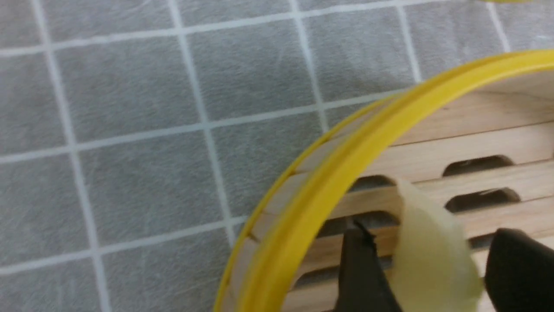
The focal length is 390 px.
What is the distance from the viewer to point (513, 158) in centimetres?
14.7

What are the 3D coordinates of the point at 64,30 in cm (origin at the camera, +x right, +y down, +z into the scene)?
(-8.1, -4.9, 14.7)

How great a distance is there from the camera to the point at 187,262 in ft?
0.486

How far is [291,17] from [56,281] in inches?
5.37

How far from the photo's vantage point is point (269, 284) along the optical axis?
0.293 ft

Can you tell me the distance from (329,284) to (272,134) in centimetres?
6.3

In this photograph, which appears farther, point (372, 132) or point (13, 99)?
point (13, 99)

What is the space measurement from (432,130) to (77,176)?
0.425 feet

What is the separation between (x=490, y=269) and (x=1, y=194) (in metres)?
0.161

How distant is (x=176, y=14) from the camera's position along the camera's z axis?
15.7 cm

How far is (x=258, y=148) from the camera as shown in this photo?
0.158 m

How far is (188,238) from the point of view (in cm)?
14.9

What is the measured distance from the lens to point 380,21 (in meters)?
0.177

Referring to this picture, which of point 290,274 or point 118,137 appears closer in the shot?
point 290,274

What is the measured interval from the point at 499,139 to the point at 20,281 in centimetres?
17.9

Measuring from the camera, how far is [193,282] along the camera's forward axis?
0.148 metres

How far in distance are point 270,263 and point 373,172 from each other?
0.060m

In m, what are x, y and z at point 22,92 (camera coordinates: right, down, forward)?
(-0.093, -0.025, 0.142)

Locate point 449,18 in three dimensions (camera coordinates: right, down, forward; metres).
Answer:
(0.080, -0.067, 0.185)

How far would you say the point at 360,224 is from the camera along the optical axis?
0.432 feet

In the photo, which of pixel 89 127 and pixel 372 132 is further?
pixel 89 127
